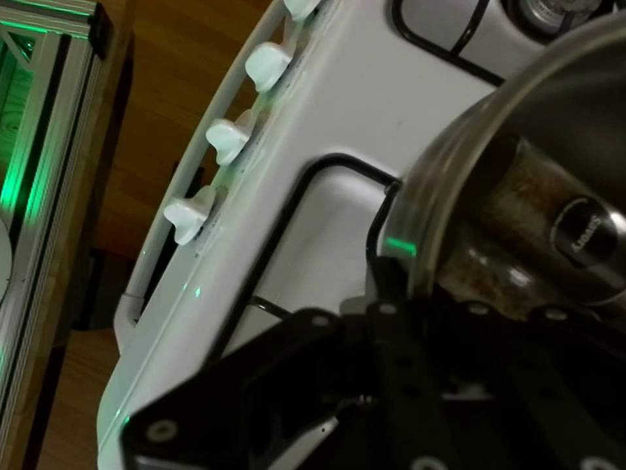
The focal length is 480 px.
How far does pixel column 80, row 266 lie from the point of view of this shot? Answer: About 48.1 centimetres.
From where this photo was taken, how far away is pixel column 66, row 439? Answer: It's 109.7 centimetres away.
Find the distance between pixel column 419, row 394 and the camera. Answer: About 8.8 centimetres.
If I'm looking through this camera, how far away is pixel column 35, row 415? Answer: Somewhere near 42.5 centimetres.
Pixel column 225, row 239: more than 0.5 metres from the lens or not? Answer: No.
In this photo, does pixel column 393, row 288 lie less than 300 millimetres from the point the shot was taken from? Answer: Yes.
